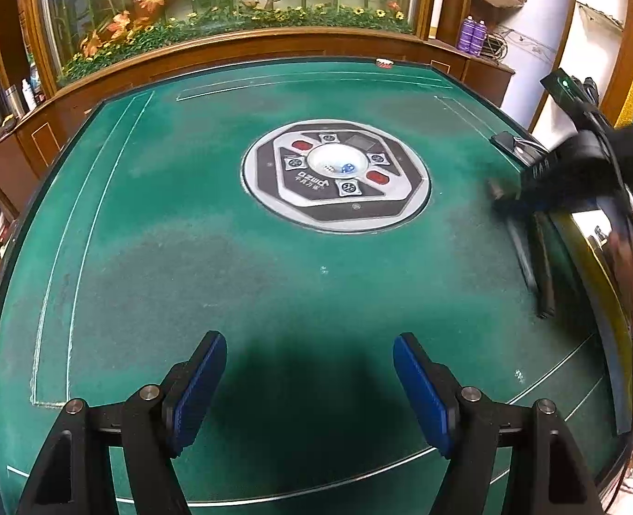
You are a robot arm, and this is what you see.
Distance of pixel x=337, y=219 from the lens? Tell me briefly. It's roughly 23.2 cm from the lens.
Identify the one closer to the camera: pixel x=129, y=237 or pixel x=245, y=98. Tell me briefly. It's pixel x=129, y=237.
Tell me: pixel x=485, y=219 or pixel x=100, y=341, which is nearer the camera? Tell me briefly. It looks like pixel x=100, y=341 is nearer.
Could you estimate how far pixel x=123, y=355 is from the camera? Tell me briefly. It's roughly 15.1 cm from the lens.
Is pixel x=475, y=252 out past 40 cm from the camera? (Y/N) N
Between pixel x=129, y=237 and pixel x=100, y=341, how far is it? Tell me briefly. ~9.7 cm
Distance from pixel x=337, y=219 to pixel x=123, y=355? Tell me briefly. My estimate is 19.5 cm.
